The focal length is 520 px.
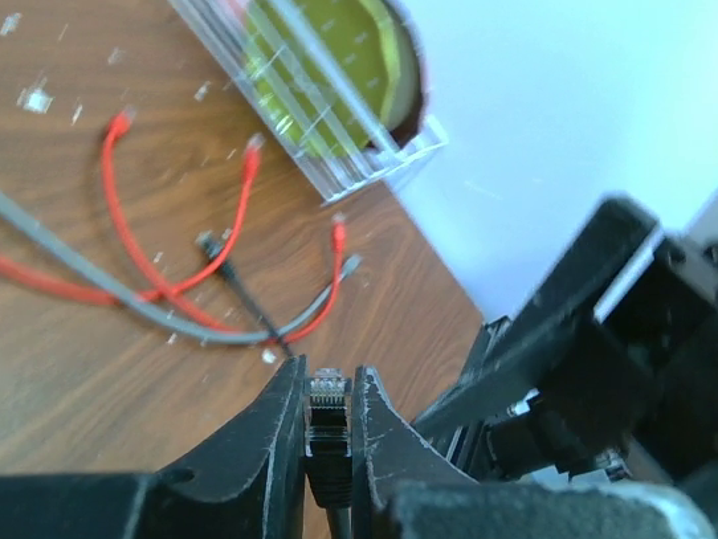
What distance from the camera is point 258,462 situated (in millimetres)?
77

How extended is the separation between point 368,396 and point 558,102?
0.712 m

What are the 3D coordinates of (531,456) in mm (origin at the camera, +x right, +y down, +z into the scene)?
(186, 201, 545)

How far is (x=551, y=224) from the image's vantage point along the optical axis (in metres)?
0.774

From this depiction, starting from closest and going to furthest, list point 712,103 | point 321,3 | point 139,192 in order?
point 139,192
point 321,3
point 712,103

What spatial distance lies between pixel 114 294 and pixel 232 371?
3.96 inches

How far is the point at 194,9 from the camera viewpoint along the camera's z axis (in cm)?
60.5

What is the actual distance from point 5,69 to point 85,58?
0.259 feet

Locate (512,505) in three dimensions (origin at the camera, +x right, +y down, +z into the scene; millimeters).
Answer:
(10, 15, 32)

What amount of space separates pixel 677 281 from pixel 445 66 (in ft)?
2.105

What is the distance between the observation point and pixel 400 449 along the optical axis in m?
0.084

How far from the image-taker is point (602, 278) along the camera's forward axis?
0.191 metres

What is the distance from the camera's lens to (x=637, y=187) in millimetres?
712

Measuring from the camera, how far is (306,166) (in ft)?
1.967

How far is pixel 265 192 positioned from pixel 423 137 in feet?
1.162

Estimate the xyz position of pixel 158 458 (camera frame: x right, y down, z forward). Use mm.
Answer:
(-123, 116, 311)

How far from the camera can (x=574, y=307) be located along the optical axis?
19.5 centimetres

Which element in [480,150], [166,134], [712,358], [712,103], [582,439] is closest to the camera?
[712,358]

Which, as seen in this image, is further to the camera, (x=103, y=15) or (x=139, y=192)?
(x=103, y=15)

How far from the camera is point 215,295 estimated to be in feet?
1.360

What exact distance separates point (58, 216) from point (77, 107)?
0.113 meters

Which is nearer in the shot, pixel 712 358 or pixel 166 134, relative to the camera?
pixel 712 358
